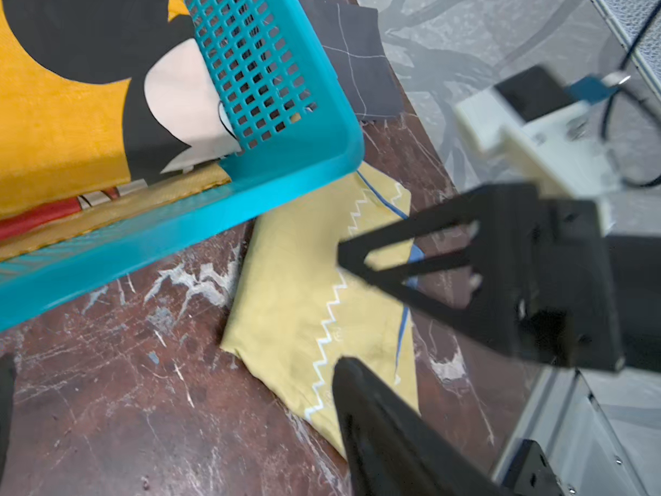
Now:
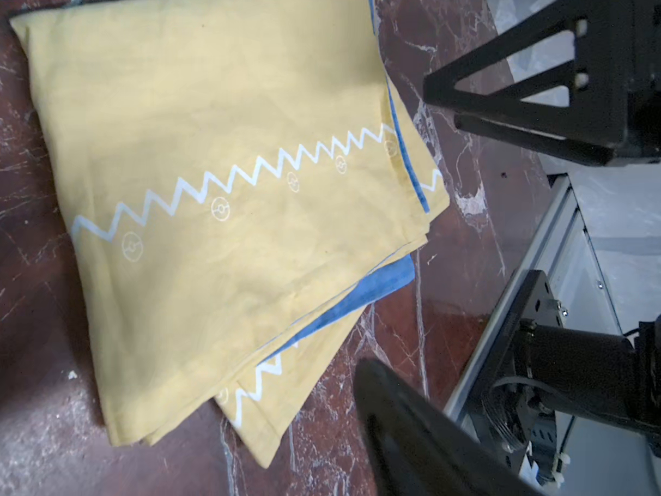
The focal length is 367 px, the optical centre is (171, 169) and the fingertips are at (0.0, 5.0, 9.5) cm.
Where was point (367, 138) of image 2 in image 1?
[338, 290]
